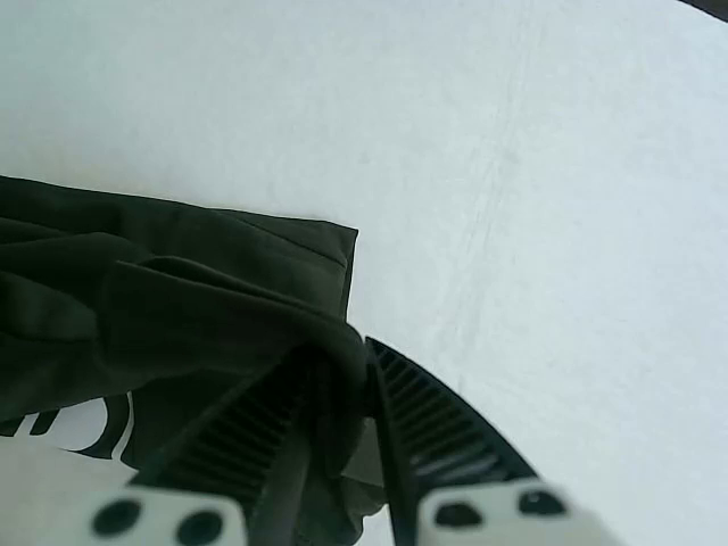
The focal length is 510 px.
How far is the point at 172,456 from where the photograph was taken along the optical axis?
87 mm

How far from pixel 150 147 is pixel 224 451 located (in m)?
0.230

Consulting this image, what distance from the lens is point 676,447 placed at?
31.1 centimetres

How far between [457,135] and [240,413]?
0.841ft

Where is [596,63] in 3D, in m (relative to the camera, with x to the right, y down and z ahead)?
(0.150, -0.143, 0.349)

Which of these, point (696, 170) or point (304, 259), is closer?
point (304, 259)

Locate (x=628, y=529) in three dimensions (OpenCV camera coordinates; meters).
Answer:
(0.145, 0.147, 0.295)

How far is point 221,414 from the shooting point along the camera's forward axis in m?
0.098

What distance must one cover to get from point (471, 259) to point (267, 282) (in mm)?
122

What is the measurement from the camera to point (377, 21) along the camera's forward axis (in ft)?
1.042

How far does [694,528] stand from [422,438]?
30.2 centimetres

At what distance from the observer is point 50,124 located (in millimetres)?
266

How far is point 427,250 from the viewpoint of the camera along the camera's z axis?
0.299 m

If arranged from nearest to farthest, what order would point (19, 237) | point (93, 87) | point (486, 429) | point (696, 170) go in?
1. point (486, 429)
2. point (19, 237)
3. point (93, 87)
4. point (696, 170)

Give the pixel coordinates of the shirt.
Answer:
(138,296)

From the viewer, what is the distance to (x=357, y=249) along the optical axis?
11.42 inches

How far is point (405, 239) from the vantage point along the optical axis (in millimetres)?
298
